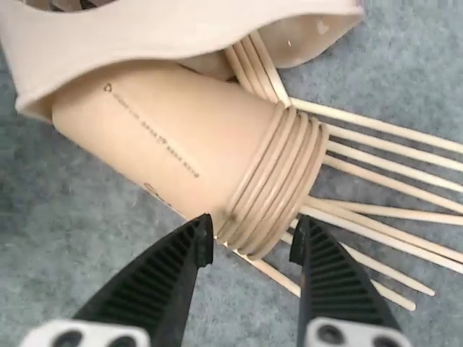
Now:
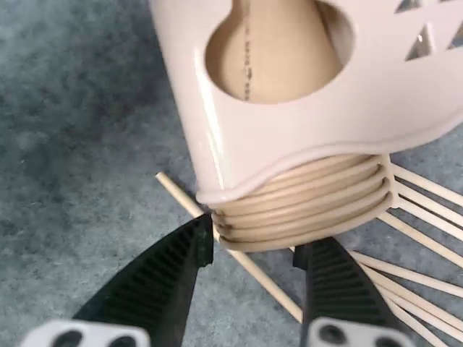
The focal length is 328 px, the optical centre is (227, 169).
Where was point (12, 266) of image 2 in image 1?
out of view
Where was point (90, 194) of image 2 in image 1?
[21, 175]
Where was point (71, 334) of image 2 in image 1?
on the gripper
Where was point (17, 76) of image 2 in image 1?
out of view
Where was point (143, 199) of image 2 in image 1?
[74, 171]
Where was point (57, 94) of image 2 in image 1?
out of view
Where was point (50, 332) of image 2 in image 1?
on the gripper
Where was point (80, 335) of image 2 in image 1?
on the gripper
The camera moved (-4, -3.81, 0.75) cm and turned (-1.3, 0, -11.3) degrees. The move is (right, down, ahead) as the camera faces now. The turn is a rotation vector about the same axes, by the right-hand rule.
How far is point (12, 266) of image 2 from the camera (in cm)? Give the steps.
In image 1: out of view, so can't triangulate
Depth by eye ≈ 17.8 cm
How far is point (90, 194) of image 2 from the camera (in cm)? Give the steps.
In image 1: (21, 175)
Lens distortion: small
Corrected for the turn = (21, 175) rotated by (1.3, 0, 11.3) degrees = (24, 127)
Disparity in y = 127 - 194 = -67 px
Pixels from centre = 127 - 169 = -42 px
Depth = (focal length × move down - pixels from centre × move ahead) / disparity = (328 × (-3.81) - (-42) × 0.75) / (-67) = (-1249.68 - (-31.5)) / (-67) = -1218.18 / (-67) = 18.2 cm
